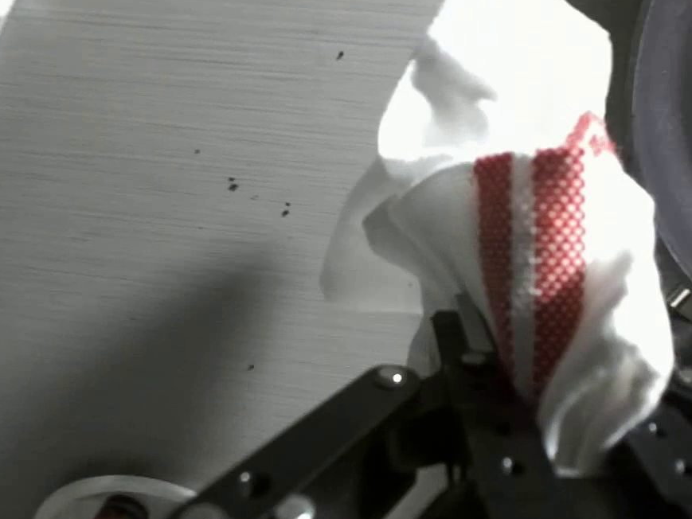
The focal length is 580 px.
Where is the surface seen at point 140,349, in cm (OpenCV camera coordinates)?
(-14.8, 6.6, 43.4)

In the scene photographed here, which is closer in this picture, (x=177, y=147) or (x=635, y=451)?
(x=635, y=451)

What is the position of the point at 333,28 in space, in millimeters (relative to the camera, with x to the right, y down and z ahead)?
(-7, -128, 326)

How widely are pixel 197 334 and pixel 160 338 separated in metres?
0.029

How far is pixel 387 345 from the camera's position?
1.310 ft

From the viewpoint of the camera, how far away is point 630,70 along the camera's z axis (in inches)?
11.07

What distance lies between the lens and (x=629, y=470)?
9.2cm

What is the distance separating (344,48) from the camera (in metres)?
0.329

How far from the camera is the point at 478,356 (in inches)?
5.01

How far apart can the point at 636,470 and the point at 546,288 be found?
0.035 meters

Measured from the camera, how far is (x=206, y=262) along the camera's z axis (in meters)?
0.398

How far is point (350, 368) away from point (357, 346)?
19mm

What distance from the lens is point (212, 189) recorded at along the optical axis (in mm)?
376

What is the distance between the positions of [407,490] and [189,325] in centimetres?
32.4

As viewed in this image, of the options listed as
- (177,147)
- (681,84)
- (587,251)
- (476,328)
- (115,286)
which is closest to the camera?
(587,251)

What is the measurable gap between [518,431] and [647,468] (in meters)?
0.020

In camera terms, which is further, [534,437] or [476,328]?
[476,328]

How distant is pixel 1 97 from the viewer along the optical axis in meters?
0.376

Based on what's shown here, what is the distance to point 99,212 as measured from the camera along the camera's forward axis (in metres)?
0.397

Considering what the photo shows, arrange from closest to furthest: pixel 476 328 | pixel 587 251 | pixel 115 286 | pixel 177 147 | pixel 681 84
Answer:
pixel 587 251, pixel 476 328, pixel 681 84, pixel 177 147, pixel 115 286

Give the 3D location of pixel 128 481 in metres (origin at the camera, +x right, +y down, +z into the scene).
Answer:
(-0.171, 0.175, 0.472)

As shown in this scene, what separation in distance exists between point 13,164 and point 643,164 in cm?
38.0

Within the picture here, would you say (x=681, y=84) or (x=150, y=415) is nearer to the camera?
(x=681, y=84)
